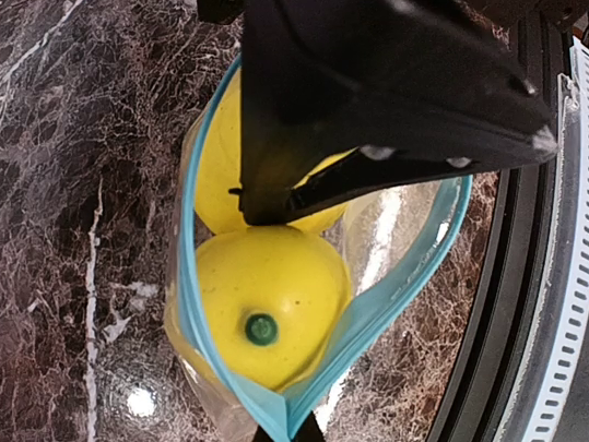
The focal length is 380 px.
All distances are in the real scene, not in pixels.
For the log: distance between the spot at pixel (365, 225) and the spot at pixel (250, 246)? Answer: ~12.0 centimeters
Tell me the distance from the camera to the spot at pixel (250, 246). Answer: ~10.7 centimeters
How far would I have to move to get from the spot at pixel (106, 147) to the spot at pixel (26, 70) in a straight line? Answer: ~9.4 centimeters
